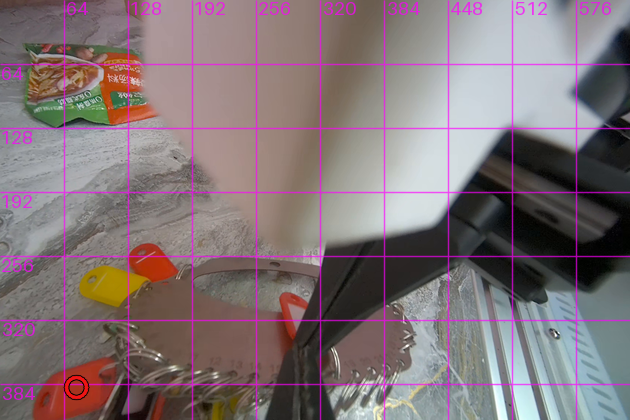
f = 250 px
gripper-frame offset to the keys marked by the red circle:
11.0 cm to the left, 3.8 cm down and 1.5 cm forward
